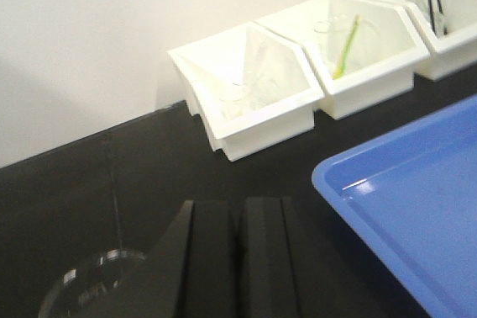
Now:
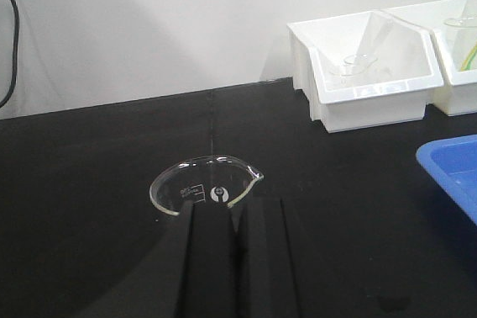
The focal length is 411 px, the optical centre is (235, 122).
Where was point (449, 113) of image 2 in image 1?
[336, 117]
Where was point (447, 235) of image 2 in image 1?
[350, 258]
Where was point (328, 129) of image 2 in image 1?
[230, 157]
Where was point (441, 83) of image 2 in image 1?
[321, 95]
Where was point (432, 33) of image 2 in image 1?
[303, 47]
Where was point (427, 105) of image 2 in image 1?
[315, 112]
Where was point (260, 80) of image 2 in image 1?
[156, 108]
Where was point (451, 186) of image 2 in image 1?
[345, 210]
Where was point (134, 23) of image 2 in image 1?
[1, 80]
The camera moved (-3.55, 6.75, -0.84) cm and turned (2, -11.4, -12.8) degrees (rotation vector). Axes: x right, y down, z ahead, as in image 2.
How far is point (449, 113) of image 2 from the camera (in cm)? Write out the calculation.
In image 1: (336, 117)
Lens distortion: small
Corrected for the turn = (336, 117) rotated by (-2, 11.4, 12.8) degrees = (425, 165)
Disparity in y = 165 - 113 = 52 px
Pixels from centre = 165 - 122 = 43 px
Depth = (focal length · move down - pixels from centre · move ahead) / disparity = (411 · 6.75 - 43 · (-0.84)) / 52 = (2774.25 - (-36.12)) / 52 = 2810.37 / 52 = 54.0 cm
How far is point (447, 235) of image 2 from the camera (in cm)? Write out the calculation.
In image 1: (350, 258)
Lens distortion: small
Corrected for the turn = (350, 258) rotated by (-2, 11.4, 12.8) degrees = (407, 318)
Disparity in y = 318 - 235 = 83 px
Pixels from centre = 318 - 122 = 196 px
Depth = (focal length · move down - pixels from centre · move ahead) / disparity = (411 · 6.75 - 196 · (-0.84)) / 83 = (2774.25 - (-164.64)) / 83 = 2938.89 / 83 = 35.4 cm
